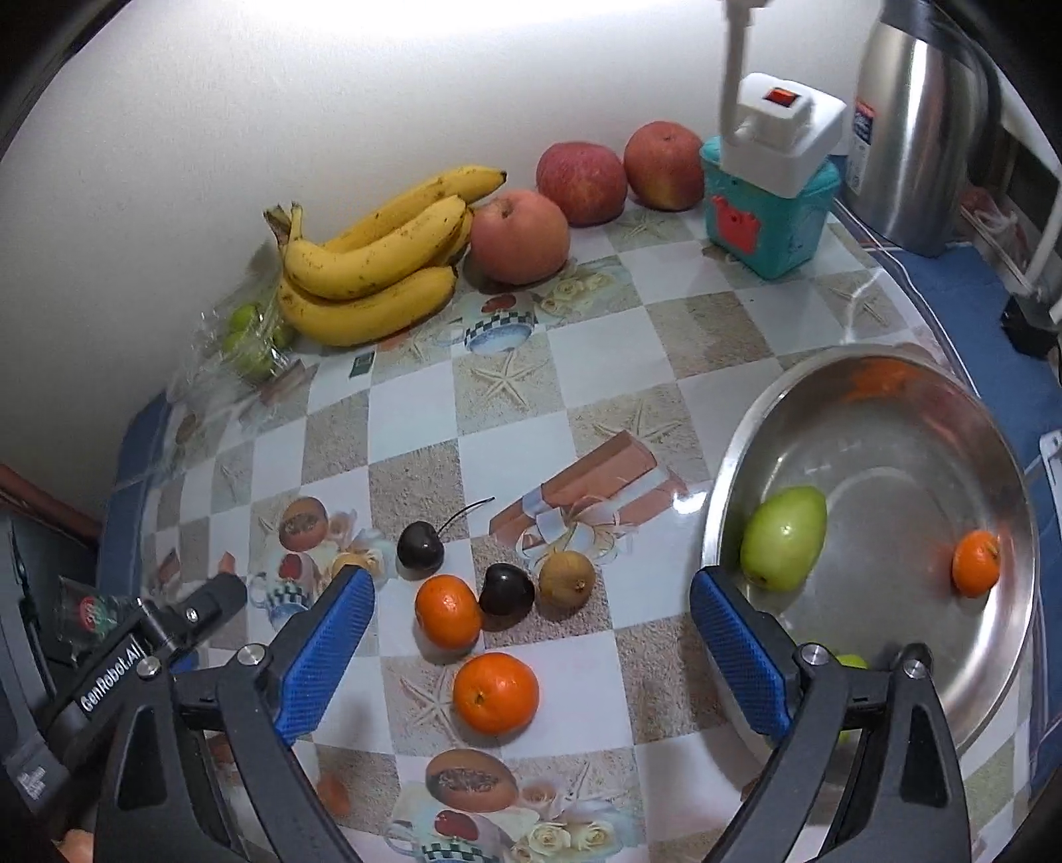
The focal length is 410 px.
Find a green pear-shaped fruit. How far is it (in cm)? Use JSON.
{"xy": [784, 538], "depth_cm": 14.4}
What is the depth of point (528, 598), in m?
0.19
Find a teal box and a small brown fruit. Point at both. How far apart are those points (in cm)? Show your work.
Teal box: pixel (762, 212), depth ≈ 18.8 cm
Small brown fruit: pixel (567, 579), depth ≈ 17.6 cm
Offset across the image ≈ 24.3 cm
Depth offset = 18.8 - 17.6 = 1.2 cm
Straight-line distance = √(offset across the image² + depth offset²) = √(24.3² + 1.2²) = 24.3 cm
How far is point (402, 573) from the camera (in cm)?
22.3
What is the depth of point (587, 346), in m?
0.25
